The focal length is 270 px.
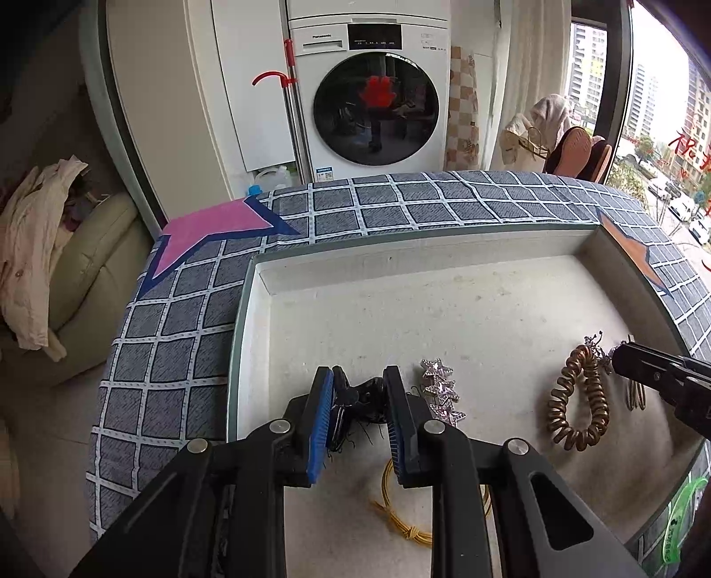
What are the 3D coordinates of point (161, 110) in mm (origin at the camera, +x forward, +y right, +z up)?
(462, -545, 534)

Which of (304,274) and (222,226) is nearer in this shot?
(304,274)

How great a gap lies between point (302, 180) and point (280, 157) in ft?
0.45

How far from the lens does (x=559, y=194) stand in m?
0.27

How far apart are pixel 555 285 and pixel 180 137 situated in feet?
2.91

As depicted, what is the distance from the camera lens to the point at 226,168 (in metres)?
0.70

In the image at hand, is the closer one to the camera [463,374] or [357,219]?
[463,374]

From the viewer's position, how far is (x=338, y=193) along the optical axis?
0.853 ft

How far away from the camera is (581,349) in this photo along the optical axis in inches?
4.40

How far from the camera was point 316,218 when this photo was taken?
0.24 meters

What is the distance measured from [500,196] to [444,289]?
16.7cm

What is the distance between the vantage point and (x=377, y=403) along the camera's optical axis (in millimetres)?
116

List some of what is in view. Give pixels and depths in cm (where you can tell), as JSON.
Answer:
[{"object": "black frayed hair bow", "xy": [365, 394], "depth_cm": 11.8}, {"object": "copper spiral hair tie", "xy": [578, 400]}, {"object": "washing machine", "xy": [373, 102], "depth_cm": 82.4}, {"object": "white tray", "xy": [400, 249], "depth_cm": 16.7}, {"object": "pink star", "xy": [213, 231], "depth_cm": 24.2}, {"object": "yellow cord tie", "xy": [402, 516]}]

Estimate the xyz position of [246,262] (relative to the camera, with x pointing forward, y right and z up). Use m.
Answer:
(0.208, -0.091, 0.034)

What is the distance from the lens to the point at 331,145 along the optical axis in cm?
94.3

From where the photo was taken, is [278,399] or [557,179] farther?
[557,179]

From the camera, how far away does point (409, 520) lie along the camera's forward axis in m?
0.09

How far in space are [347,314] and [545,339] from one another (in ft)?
0.41
